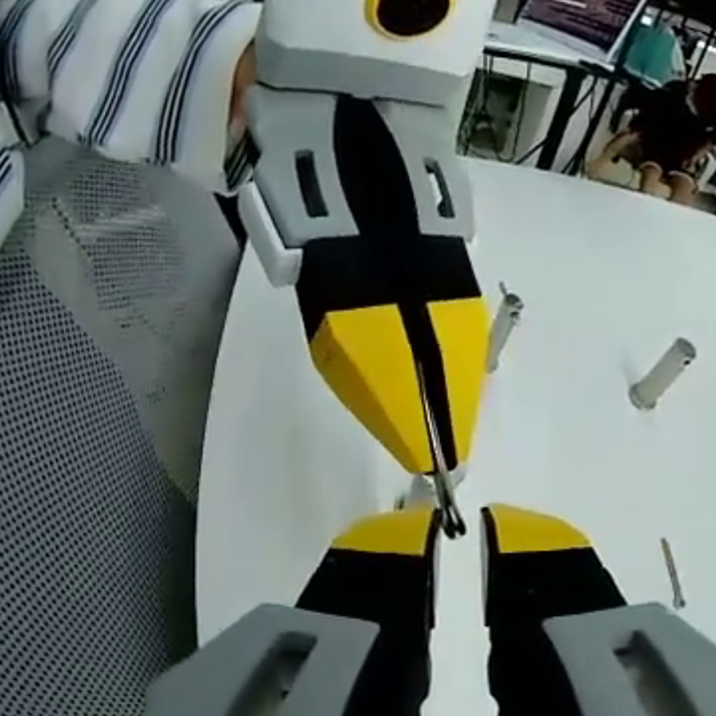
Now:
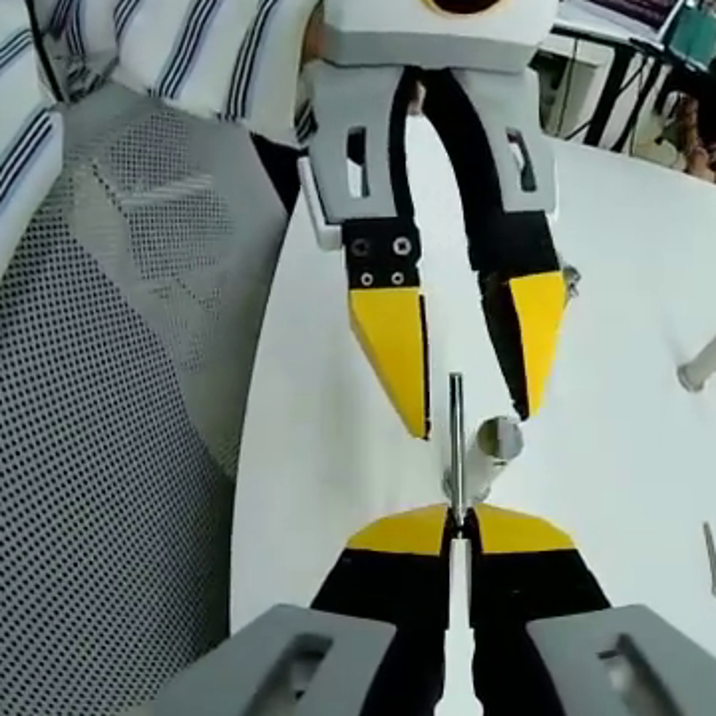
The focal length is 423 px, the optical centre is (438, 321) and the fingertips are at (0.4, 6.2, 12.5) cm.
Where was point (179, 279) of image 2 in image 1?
[139, 309]
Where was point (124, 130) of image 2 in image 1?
[83, 164]
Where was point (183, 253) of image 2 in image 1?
[143, 283]
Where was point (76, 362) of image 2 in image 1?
[41, 393]
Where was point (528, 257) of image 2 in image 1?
[447, 282]
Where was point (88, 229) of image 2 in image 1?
[49, 265]
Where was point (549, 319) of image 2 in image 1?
[475, 346]
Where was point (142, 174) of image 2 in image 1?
[102, 205]
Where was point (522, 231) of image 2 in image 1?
[442, 257]
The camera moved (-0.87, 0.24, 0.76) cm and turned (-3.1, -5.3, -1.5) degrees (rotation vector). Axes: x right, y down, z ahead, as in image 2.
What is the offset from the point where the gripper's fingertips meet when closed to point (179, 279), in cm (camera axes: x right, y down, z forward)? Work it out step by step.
Same point in image 1: (139, 309)
Lens distortion: too large to triangulate
Estimated depth ≈ 21.3 cm
Right of the camera ≈ -15.1 cm
Down from the camera ≈ -2.5 cm
From the fingertips = (right, down, depth) − fingertips = (-15.1, -2.5, 21.3) − (0.4, 6.2, 12.5) = (-15.5, -8.7, 8.8) cm
Between the fingers? no
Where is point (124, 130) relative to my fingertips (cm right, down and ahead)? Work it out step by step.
Same point in image 1: (83, 164)
Lens distortion: too large to triangulate
Estimated depth ≈ 16.5 cm
Right of the camera ≈ -17.2 cm
Down from the camera ≈ -10.4 cm
From the fingertips = (right, down, depth) − fingertips = (-17.2, -10.4, 16.5) − (0.4, 6.2, 12.5) = (-17.6, -16.6, 4.0) cm
Between the fingers? no
